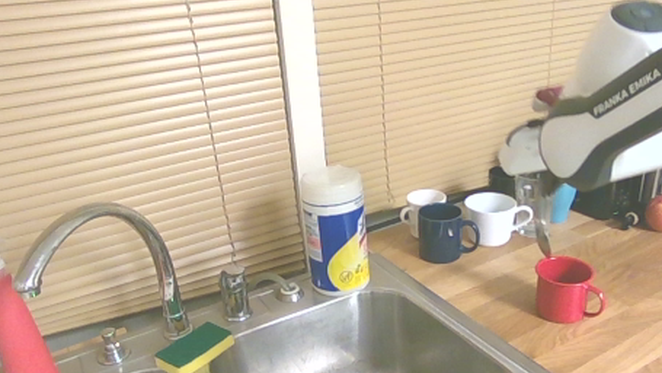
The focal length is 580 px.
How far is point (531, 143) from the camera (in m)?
0.746
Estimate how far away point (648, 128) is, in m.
0.509
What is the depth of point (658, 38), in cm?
59.1
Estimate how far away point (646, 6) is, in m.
0.617
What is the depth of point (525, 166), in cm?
79.1
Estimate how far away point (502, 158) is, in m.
0.796
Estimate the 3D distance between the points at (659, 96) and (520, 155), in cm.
27.6
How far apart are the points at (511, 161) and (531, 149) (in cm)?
3.1
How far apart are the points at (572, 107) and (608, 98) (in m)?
0.055
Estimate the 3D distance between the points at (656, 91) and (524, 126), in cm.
24.9
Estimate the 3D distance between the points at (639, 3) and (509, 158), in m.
0.236
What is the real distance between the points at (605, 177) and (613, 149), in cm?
3.8
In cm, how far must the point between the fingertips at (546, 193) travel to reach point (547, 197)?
1.4
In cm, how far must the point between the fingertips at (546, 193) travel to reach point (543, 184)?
2.7
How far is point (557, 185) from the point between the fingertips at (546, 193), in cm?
3.9
